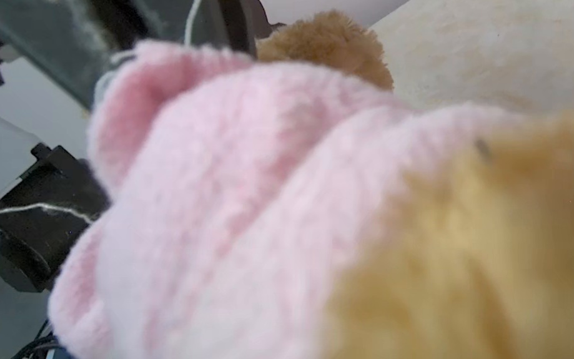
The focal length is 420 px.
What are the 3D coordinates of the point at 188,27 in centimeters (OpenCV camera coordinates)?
(-1.6, -2.5, 7.7)

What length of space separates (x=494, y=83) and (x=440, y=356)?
416 millimetres

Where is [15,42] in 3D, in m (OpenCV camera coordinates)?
(-0.041, -0.021, 0.078)

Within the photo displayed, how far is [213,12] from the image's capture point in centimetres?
8.0

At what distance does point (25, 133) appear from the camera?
38.2cm

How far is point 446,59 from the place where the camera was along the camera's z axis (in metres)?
0.470

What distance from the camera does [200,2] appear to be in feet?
0.254

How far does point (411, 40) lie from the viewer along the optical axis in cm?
55.4

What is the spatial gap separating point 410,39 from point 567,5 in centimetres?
21.5

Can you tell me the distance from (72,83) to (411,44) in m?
0.535

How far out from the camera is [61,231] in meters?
0.383

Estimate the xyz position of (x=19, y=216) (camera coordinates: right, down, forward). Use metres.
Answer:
(-0.182, 0.020, 0.369)

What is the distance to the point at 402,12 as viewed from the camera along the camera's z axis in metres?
0.644

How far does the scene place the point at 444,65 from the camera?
463 millimetres

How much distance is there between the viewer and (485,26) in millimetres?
472
